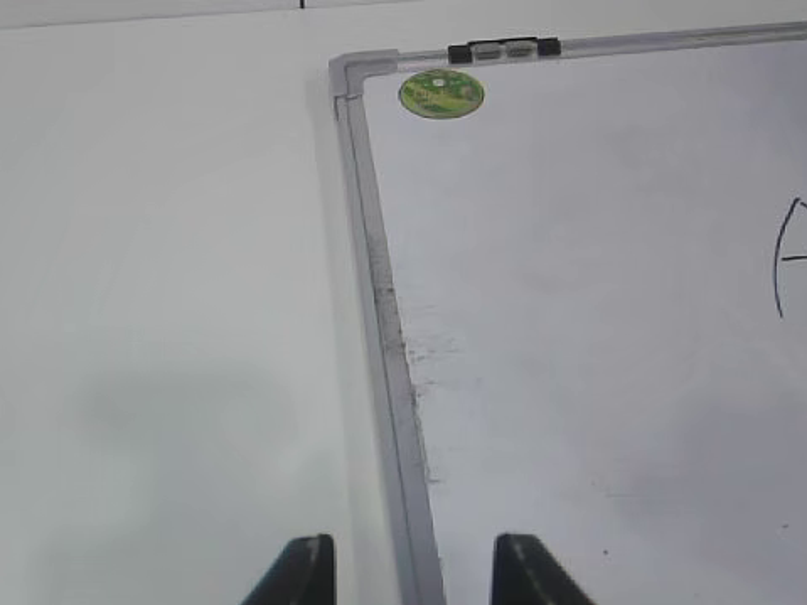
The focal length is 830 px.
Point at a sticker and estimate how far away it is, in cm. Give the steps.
Location: (437, 93)
Endpoints: (400, 94), (484, 94)
Apparent size = 484 − 400 = 84 px
Physical size ≈ 5.4 cm
Depth = focal length × physical size / apparent size = 830 × 5.4 / 84 = 53.4 cm
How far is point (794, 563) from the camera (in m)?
0.331
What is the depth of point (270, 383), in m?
0.395
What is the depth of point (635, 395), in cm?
38.4
